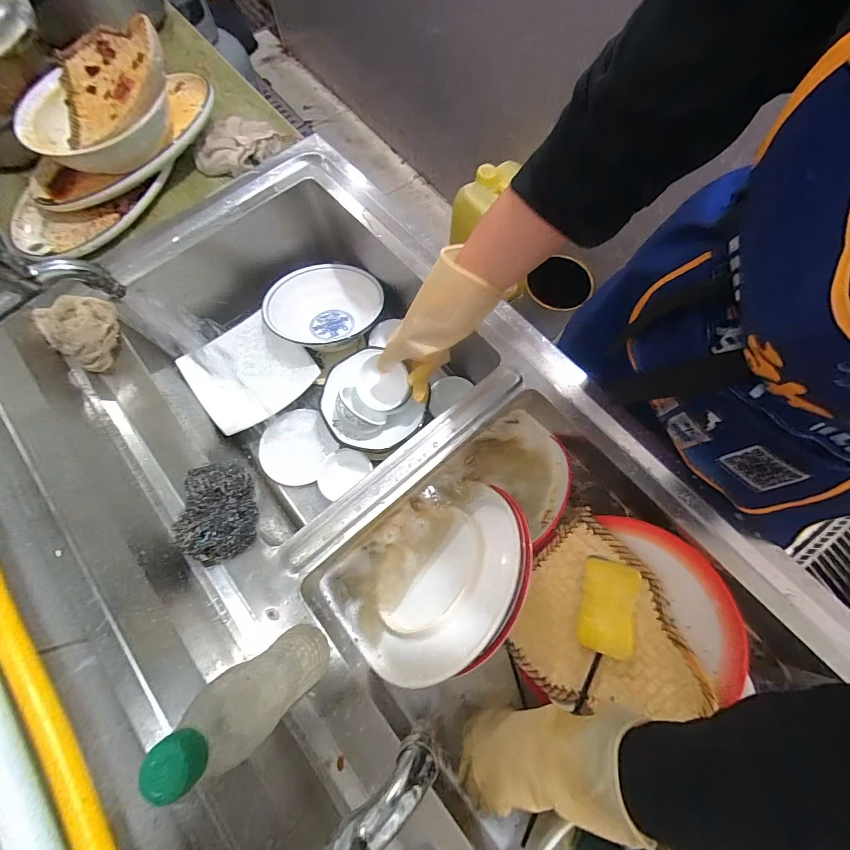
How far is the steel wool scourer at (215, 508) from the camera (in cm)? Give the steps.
Endpoints: (214, 464), (213, 566)
Real span: about 12.4 cm
Span in pixels = sqrt((214 - 213)^2 + (566 - 464)^2) = 102 px
Focal length: about 370 px
Depth = focal length * real span / span in pixels = 370 * 12.4 / 102 = 45.0 cm
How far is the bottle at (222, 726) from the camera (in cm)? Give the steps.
Endpoints: (313, 626), (152, 805)
Real span: about 20.3 cm
Span in pixels = sqrt((313 - 152)^2 + (805 - 626)^2) = 241 px
Depth = focal length * real span / span in pixels = 370 * 20.3 / 241 = 31.2 cm
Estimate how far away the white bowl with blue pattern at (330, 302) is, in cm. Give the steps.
Endpoints: (261, 306), (384, 306)
Real span: about 25.1 cm
Span in pixels = 384 - 261 = 123 px
Depth = focal length * real span / span in pixels = 370 * 25.1 / 123 = 75.5 cm
